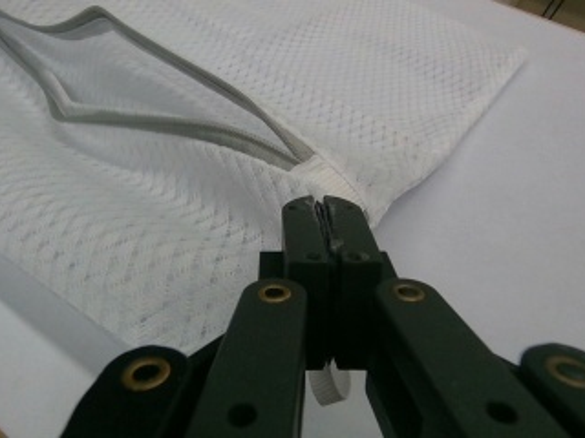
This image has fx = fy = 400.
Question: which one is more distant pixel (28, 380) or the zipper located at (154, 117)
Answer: the zipper located at (154, 117)

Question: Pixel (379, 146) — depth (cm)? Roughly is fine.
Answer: 21 cm

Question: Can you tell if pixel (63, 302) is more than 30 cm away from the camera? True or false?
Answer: false

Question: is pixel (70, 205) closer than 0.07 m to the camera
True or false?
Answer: false

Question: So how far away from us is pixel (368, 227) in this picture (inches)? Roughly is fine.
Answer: 4 in

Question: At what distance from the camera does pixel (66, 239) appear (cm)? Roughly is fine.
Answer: 14 cm

